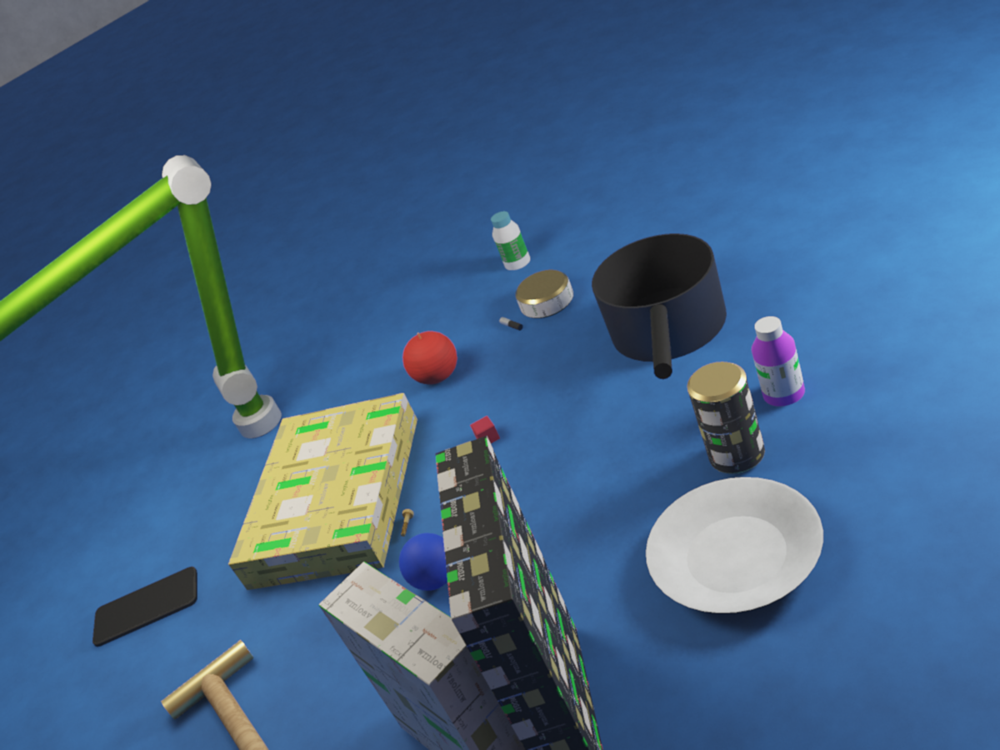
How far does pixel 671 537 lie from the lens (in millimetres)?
1190

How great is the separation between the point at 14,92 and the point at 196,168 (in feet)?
9.591

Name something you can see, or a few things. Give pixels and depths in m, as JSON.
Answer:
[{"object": "box", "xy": [327, 494], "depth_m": 1.392}, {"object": "pot", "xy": [655, 282], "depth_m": 1.569}]

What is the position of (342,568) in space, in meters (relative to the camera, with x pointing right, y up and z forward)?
(-0.196, -0.241, 1.336)

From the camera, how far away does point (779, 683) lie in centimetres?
102.2

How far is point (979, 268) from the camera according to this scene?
1385 mm

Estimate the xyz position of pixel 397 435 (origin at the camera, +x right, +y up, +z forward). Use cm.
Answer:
(-13.9, -8.2, 145.9)

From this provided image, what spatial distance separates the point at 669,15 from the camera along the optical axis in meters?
2.389

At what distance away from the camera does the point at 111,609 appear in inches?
56.32

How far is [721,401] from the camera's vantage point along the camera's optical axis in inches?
46.45

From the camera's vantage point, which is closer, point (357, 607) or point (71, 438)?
point (357, 607)

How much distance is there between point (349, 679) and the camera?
120.7 cm

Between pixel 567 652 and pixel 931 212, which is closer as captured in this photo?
pixel 567 652

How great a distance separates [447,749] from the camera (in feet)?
3.366

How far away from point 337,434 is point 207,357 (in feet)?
1.686

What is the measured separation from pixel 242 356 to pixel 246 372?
2.4 centimetres

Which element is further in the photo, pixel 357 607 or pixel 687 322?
pixel 687 322

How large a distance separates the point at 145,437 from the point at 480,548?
1.045 meters
